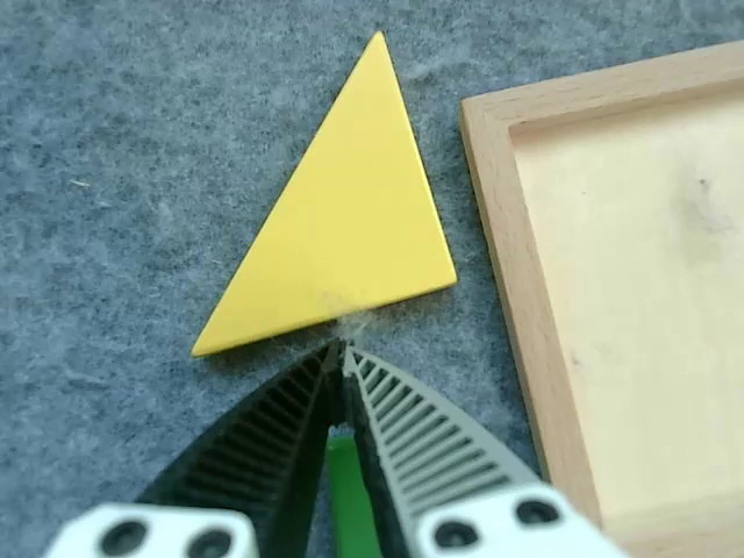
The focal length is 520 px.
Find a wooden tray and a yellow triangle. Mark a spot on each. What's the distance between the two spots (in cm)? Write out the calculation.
Wooden tray: pixel (499, 231), depth: about 13.0 cm
Yellow triangle: pixel (337, 222), depth: about 12.9 cm
Gap across the image: about 4.0 cm
Depth gap = 13.0 - 12.9 = 0.1 cm
Distance = sqrt(gap across the image^2 + depth gap^2) = sqrt(4.0^2 + 0.1^2) = 4.0 cm
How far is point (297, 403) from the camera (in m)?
0.104
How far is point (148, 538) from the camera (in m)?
0.068
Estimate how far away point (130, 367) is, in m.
0.137
